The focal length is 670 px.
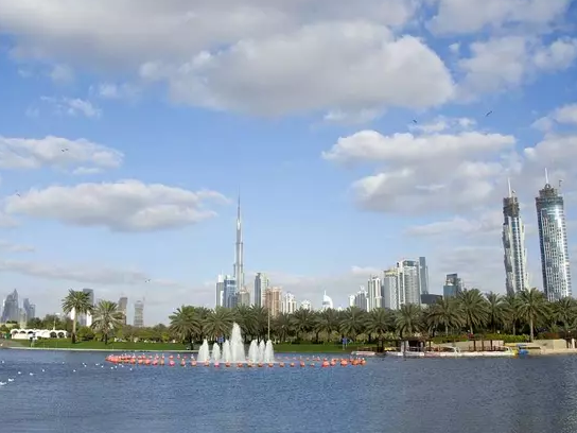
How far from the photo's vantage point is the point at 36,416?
34.9m

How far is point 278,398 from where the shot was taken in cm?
4546

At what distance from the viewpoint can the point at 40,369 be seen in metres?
71.1

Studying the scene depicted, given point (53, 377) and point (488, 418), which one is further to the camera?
point (53, 377)

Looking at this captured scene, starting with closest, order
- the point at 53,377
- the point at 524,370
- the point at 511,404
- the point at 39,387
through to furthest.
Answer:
the point at 511,404
the point at 39,387
the point at 53,377
the point at 524,370

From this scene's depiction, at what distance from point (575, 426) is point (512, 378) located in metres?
31.2

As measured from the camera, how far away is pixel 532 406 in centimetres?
4069

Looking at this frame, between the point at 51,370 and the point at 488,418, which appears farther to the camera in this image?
the point at 51,370

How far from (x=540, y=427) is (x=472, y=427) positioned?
3.25m

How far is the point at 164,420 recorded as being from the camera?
111 feet

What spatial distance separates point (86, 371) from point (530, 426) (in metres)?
50.3

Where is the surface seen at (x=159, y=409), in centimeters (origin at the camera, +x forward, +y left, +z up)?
(3862, 751, -1120)

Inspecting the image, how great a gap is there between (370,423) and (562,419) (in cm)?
1020

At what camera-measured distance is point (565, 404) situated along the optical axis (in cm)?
4198

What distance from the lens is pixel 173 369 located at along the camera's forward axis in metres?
76.1

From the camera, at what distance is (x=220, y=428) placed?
3165cm

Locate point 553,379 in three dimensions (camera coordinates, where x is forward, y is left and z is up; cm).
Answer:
(6246, -2408, -1486)

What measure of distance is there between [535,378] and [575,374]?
351 inches

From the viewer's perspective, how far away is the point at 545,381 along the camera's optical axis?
197 ft

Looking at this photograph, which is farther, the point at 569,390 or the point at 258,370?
the point at 258,370

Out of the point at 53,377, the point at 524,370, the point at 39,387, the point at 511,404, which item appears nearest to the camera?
the point at 511,404

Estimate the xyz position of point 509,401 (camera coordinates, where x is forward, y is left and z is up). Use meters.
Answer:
(43.39, -14.02, -11.77)

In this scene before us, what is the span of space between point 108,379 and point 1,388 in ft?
40.3
